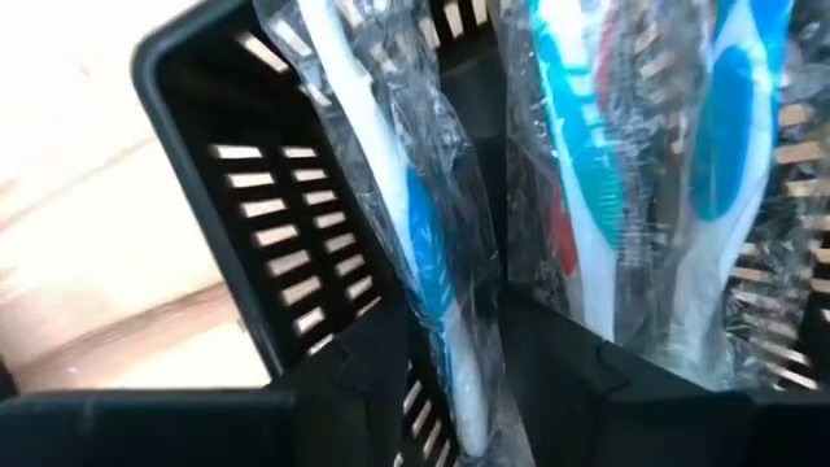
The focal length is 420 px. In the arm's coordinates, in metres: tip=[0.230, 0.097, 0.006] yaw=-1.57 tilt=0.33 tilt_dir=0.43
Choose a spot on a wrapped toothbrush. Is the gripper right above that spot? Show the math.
Wrapped toothbrush: at (435, 271)
Spot straight below the gripper: (457, 311)
Error right in the image ≈ -0.003 m
Error up in the image ≈ 0.013 m
Image right, in the arm's axes = (cos(yaw), sin(yaw)) = (cos(-1.57), sin(-1.57)) = (0.001, -1.000)
Image up, in the arm's axes = (-sin(yaw), cos(yaw)) = (1.000, 0.001)
Move = error right * image right + error up * image up = -0.003 * (0.001, -1.000) + 0.013 * (1.000, 0.001) = (0.013, 0.003) m
New position = tip + move = (0.230, 0.097) + (0.013, 0.003) = (0.243, 0.100) m
Length of the move = sqrt(0.013^2 + 0.003^2) = 0.013 m
Lined up (within 0.02 m)? 0.013 < 0.02, so yes
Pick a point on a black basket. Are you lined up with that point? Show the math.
Black basket: at (247, 195)
Spot straight below the gripper: (457, 311)
Error right in the image ≈ -0.045 m
Error up in the image ≈ 0.029 m
Image right, in the arm's axes = (cos(yaw), sin(yaw)) = (cos(-1.57), sin(-1.57)) = (0.001, -1.000)
Image up, in the arm's axes = (-sin(yaw), cos(yaw)) = (1.000, 0.001)
Move = error right * image right + error up * image up = -0.045 * (0.001, -1.000) + 0.029 * (1.000, 0.001) = (0.029, 0.045) m
New position = tip + move = (0.230, 0.097) + (0.029, 0.045) = (0.259, 0.142) m
Length of the move = sqrt(0.029^2 + 0.045^2) = 0.054 m
Lined up (within 0.02 m)? 0.054 >= 0.02, so no
